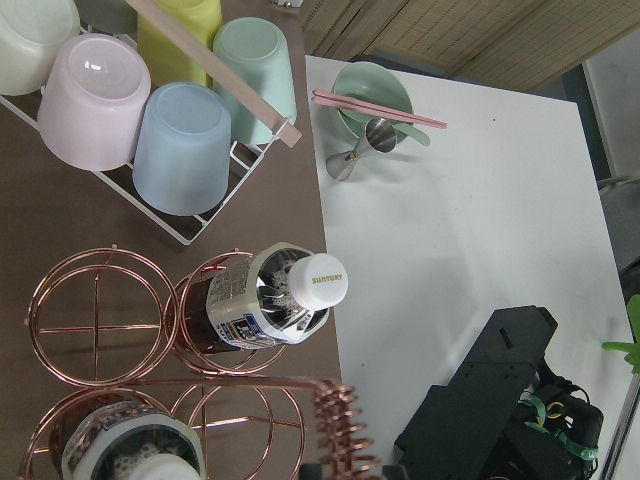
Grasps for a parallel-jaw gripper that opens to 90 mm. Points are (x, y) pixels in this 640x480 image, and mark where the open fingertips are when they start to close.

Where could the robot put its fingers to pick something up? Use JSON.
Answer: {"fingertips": [[355, 121], [386, 163]]}

